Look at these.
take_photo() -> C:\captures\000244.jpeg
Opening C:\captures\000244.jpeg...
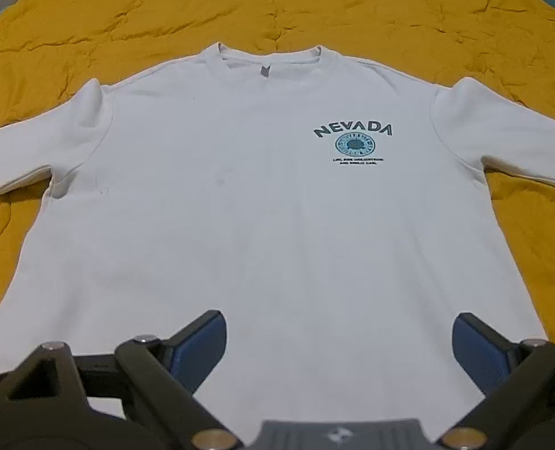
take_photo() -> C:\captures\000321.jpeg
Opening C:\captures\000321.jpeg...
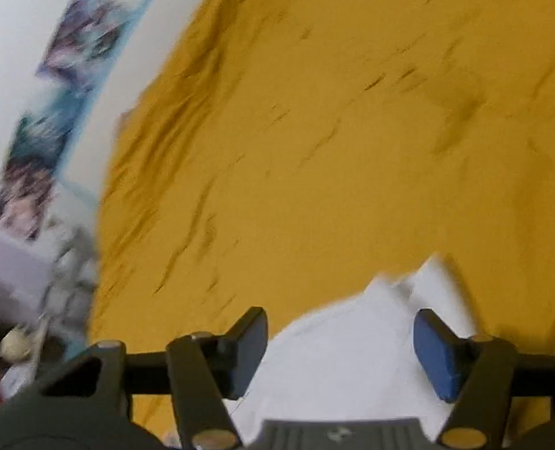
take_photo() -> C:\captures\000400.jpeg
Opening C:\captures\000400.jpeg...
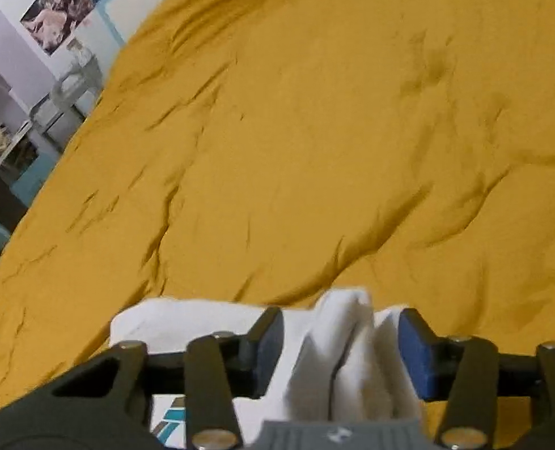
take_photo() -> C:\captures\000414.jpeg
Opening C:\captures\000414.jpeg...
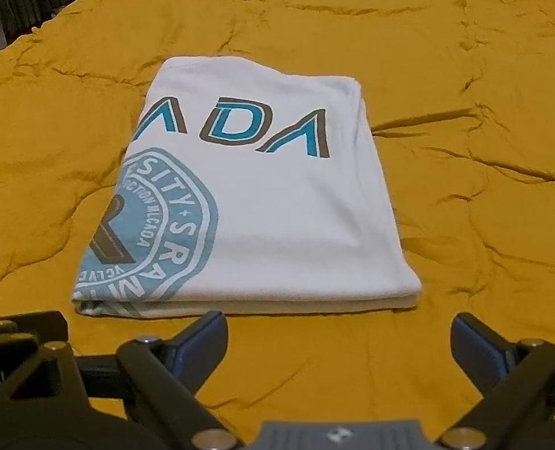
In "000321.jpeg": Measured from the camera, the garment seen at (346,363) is 28 centimetres away.
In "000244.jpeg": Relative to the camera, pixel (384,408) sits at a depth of 27 centimetres.
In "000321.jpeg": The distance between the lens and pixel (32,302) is 209 centimetres.
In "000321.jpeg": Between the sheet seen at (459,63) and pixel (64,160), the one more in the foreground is the sheet seen at (459,63).
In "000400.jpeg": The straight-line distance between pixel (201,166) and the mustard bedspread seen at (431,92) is 34 centimetres.
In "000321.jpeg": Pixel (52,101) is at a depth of 178 centimetres.
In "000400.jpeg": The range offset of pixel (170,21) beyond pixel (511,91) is 121 centimetres.
